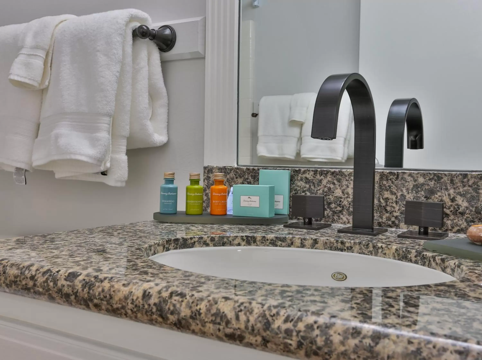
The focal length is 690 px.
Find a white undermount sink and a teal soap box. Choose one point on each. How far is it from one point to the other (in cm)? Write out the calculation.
White undermount sink: at (299, 265), depth ≈ 97.3 cm
Teal soap box: at (279, 187), depth ≈ 115.9 cm
Difference in the image plane ≈ 10.9 cm
Depth difference = 115.9 - 97.3 = 18.6 cm
Total distance = √(difference in the image plane² + depth difference²) = √(10.9² + 18.6²) = 21.6 cm
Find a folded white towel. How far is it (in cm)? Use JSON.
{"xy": [89, 98], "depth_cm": 121.7}
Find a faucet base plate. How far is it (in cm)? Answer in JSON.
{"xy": [307, 226], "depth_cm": 107.7}
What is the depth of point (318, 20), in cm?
116.3
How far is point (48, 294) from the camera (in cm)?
78.8
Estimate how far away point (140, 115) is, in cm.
124.5
